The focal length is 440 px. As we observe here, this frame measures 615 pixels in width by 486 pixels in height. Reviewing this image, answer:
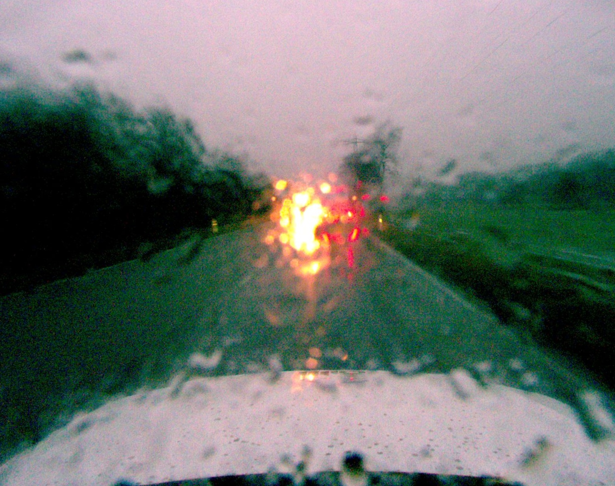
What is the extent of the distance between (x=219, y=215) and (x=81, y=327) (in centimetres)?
1946

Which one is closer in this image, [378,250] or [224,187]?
[378,250]

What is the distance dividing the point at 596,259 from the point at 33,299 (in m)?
23.2

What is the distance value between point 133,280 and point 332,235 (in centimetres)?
1217

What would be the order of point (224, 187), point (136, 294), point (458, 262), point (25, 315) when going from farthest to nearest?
point (224, 187) → point (458, 262) → point (136, 294) → point (25, 315)

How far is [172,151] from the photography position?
35.0 metres

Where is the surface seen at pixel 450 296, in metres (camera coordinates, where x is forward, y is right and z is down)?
(7.48, 2.43, 0.88)

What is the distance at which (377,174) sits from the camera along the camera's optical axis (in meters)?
43.5

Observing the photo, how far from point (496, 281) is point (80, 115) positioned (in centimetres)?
1801

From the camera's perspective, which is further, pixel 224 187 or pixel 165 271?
pixel 224 187

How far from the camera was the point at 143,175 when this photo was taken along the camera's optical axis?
81.9 ft

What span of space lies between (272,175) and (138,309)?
51.3 m

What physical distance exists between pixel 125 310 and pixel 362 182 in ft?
169

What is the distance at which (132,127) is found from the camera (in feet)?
78.8

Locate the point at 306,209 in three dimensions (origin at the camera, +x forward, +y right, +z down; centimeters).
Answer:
(6813, -10, -521)

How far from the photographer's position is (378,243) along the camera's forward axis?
965 inches

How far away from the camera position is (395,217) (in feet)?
79.5

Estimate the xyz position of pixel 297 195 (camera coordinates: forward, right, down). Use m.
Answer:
(57.58, -1.20, -6.23)

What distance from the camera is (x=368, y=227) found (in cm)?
2456

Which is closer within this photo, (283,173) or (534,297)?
(534,297)

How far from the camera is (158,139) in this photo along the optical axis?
34.5 meters

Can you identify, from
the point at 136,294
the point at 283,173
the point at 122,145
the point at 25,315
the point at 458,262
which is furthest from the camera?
the point at 283,173

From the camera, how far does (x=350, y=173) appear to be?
56798mm
